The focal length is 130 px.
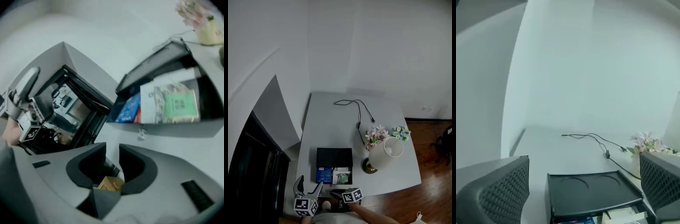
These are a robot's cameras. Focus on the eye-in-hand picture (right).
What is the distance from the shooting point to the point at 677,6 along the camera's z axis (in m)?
1.063

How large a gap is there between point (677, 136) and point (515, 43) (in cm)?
56.0

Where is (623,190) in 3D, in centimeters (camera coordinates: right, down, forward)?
(15.3, 23.4, 33.1)

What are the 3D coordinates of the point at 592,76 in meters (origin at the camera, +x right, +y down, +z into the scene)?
(0.244, -0.343, 1.197)

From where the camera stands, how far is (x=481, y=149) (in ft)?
1.330

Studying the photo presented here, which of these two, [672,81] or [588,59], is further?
[672,81]

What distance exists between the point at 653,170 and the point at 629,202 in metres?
0.306

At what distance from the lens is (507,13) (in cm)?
33.2

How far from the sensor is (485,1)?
309 millimetres

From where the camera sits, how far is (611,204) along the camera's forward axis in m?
0.281

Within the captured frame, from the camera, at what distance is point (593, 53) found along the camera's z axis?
1153 millimetres

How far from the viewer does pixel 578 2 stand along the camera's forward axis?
86.7cm

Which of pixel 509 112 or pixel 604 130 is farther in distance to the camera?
pixel 604 130

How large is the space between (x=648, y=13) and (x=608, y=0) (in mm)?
591

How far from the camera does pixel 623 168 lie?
0.560 m

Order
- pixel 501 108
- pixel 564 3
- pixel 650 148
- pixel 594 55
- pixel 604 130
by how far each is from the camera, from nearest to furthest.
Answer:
1. pixel 501 108
2. pixel 650 148
3. pixel 564 3
4. pixel 594 55
5. pixel 604 130

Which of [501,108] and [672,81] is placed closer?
[501,108]

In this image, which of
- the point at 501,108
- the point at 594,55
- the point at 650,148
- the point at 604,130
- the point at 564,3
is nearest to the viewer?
the point at 501,108

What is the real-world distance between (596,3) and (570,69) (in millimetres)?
874

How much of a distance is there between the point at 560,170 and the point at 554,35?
3.069ft

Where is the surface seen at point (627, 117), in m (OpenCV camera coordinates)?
(0.657, 0.076, 1.330)

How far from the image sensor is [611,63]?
1.194m

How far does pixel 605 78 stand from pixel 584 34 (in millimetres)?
490
